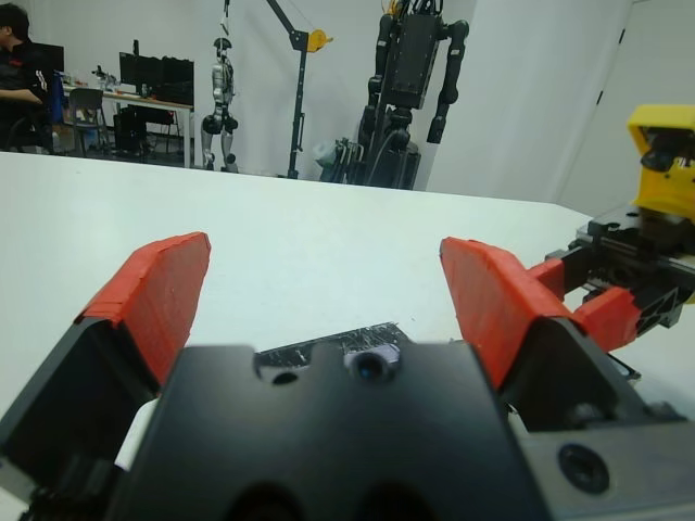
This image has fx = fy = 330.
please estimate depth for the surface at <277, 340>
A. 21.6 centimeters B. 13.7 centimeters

A. 21.6 centimeters

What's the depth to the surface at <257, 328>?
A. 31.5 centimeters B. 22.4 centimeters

B. 22.4 centimeters

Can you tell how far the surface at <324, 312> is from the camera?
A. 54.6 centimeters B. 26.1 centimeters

B. 26.1 centimeters

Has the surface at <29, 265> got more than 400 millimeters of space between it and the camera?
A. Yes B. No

B. No

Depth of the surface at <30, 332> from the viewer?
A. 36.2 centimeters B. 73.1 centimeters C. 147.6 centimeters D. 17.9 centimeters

D. 17.9 centimeters

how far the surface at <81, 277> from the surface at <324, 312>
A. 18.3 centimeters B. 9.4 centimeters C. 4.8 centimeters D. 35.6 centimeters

A. 18.3 centimeters

